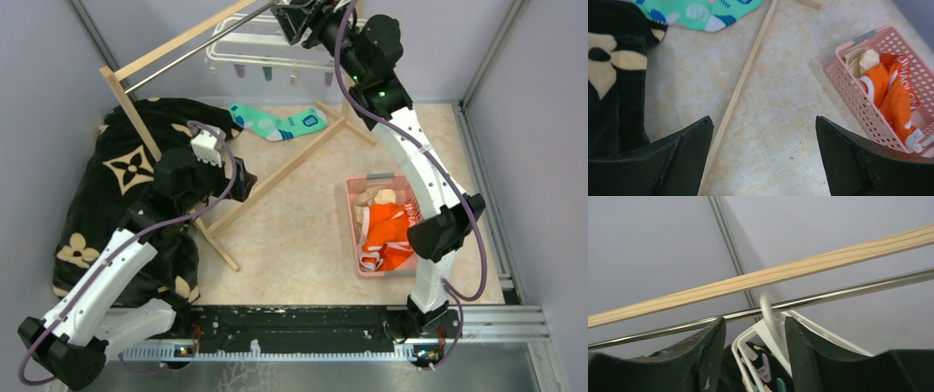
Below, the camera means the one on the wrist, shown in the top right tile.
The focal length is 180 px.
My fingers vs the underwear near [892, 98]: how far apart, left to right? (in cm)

Roughly 29.2cm right.

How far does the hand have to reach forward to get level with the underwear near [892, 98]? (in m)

Still 0.175m.

